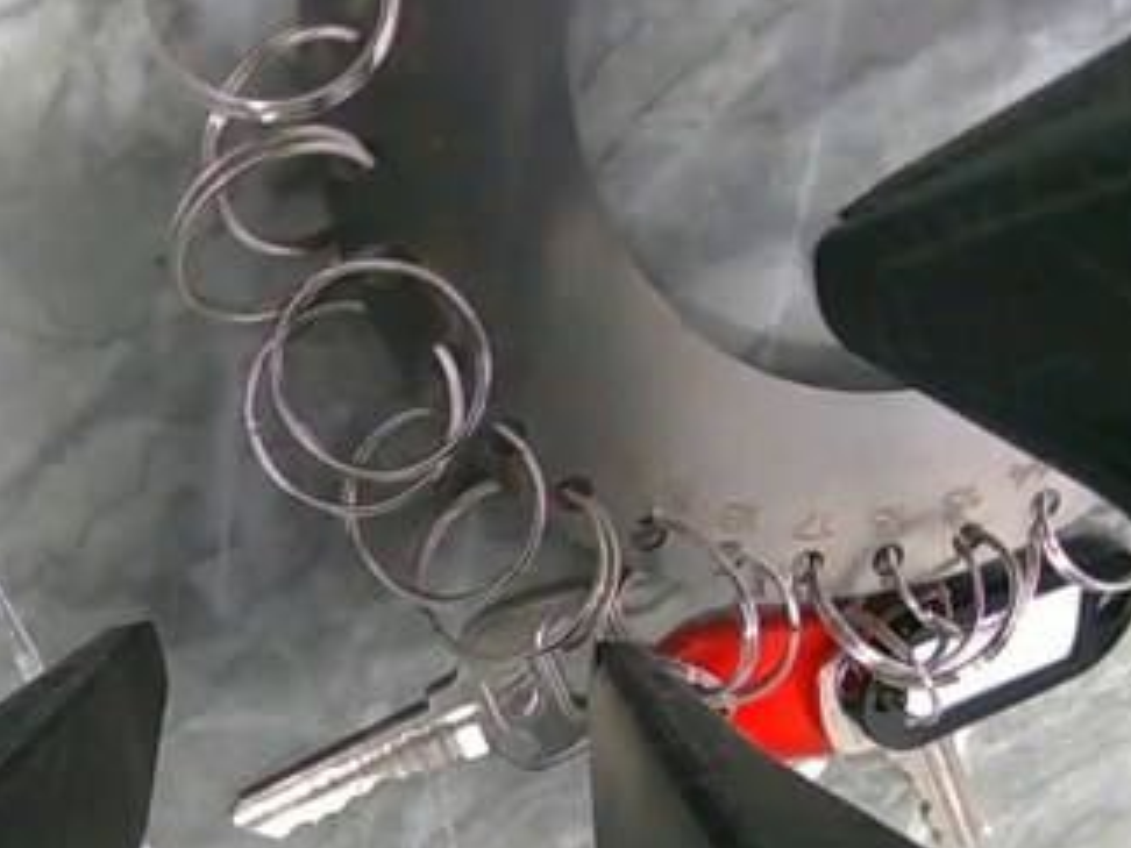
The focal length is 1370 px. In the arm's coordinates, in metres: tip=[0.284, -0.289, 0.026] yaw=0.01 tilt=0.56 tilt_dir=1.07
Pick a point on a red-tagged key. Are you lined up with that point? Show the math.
Red-tagged key: pixel (361, 772)
Going straight down, the gripper lands at: (341, 605)
Error right in the image ≈ 0.002 m
Error up in the image ≈ -0.024 m
Image right, in the arm's axes = (cos(yaw), sin(yaw)) = (cos(0.01), sin(0.01)) = (1.000, 0.010)
Image up, in the arm's axes = (-sin(yaw), cos(yaw)) = (-0.010, 1.000)
Move = error right × image right + error up × image up = 0.002 × (1.000, 0.010) + (-0.024) × (-0.010, 1.000) = (0.002, -0.024) m
Target = tip + move = (0.284, -0.289) + (0.002, -0.024) = (0.286, -0.313) m
Distance to move = √(0.002² + (-0.024)²) = 0.024 m
Lined up (within 0.02 m)? 0.024 ≥ 0.02, so no
